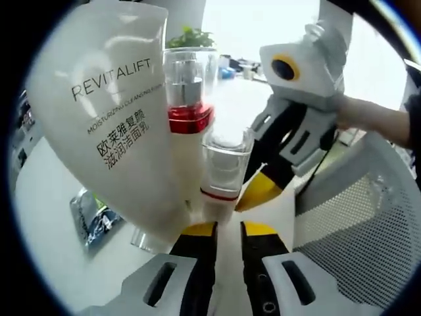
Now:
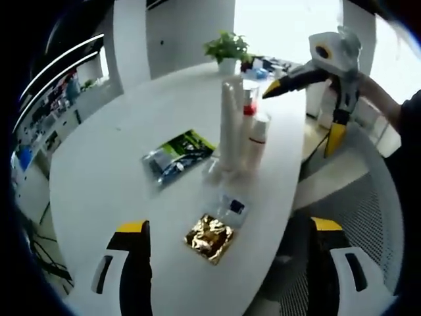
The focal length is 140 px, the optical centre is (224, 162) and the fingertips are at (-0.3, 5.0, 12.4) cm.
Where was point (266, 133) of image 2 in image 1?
[237, 180]
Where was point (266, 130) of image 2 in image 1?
[236, 171]
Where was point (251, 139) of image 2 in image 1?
[207, 192]
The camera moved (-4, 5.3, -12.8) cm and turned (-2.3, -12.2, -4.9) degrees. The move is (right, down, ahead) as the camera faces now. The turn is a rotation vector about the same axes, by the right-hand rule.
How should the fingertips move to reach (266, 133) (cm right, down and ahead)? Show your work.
Match in image 1: (237, 180)
Lens distortion: small
Corrected for the turn = (237, 180) rotated by (2.3, 12.2, 4.9) degrees = (267, 177)
Disparity in y = 177 - 133 = 44 px
Pixels from centre = 177 - 162 = 15 px
Depth = (focal length * move down - pixels from centre * move ahead) / disparity = (140 * 5.3 - 15 * (-12.8)) / 44 = (742 - (-192)) / 44 = 934 / 44 = 21.2 cm
Right of the camera ≈ 6.7 cm
Down from the camera ≈ -4.5 cm
Offset = (right, down, depth) - fingertips = (6.7, -4.5, 21.2) - (-0.3, 5.0, 12.4) = (7.0, -9.5, 8.8) cm
Between the fingers? no
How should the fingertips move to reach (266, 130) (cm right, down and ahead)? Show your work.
Match in image 1: (236, 171)
Lens distortion: small
Corrected for the turn = (236, 171) rotated by (2.3, 12.2, 4.9) degrees = (266, 168)
Disparity in y = 168 - 130 = 38 px
Pixels from centre = 168 - 162 = 6 px
Depth = (focal length * move down - pixels from centre * move ahead) / disparity = (140 * 5.3 - 6 * (-12.8)) / 38 = (742 - (-76.8)) / 38 = 818.8 / 38 = 21.5 cm
Right of the camera ≈ 6.8 cm
Down from the camera ≈ -5.2 cm
Offset = (right, down, depth) - fingertips = (6.8, -5.2, 21.5) - (-0.3, 5.0, 12.4) = (7.1, -10.2, 9.1) cm
Between the fingers? no
